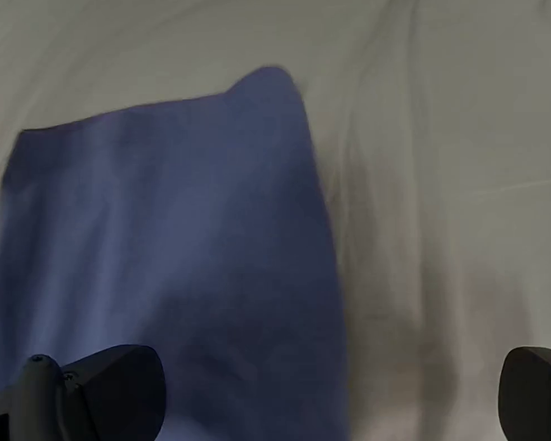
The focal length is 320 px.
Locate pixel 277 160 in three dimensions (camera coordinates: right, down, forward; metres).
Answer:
(0.001, -0.025, 0.131)

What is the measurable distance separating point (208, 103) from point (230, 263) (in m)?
0.08

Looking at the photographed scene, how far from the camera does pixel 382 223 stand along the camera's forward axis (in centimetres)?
11.5

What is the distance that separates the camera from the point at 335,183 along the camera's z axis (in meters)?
0.12

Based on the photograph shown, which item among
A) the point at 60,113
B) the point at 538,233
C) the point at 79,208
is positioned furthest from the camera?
the point at 60,113

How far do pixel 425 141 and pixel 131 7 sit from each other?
259 mm

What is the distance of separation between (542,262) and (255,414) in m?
0.13

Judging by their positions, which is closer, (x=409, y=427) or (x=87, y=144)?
(x=409, y=427)

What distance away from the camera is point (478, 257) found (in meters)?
0.10

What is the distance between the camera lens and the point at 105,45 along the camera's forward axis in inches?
7.47

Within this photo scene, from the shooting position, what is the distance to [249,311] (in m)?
0.11

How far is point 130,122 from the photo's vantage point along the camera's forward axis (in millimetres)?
151

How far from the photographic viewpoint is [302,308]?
106mm

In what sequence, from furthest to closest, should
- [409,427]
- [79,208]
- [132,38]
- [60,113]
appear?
[132,38] → [60,113] → [79,208] → [409,427]

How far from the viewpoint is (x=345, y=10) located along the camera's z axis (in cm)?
18.3

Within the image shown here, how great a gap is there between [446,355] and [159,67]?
0.20 meters

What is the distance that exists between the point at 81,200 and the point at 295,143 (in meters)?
0.10

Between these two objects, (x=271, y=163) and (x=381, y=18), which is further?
(x=381, y=18)

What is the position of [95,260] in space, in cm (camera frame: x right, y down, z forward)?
(-7.5, 1.7, 12.0)

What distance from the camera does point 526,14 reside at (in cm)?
18.3

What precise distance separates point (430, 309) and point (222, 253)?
0.08 meters

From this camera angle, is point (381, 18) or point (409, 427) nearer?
point (409, 427)

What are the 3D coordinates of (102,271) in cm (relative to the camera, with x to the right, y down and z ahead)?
(-7.1, 2.1, 11.8)
